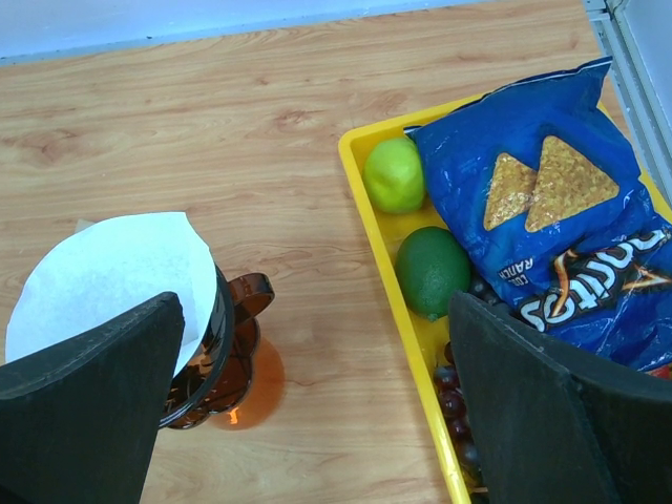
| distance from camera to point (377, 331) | 16.9in. |
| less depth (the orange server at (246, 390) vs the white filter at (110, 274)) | The white filter. |
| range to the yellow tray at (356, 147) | 17.5in. |
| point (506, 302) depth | 14.4in. |
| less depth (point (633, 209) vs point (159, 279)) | Point (159, 279). |
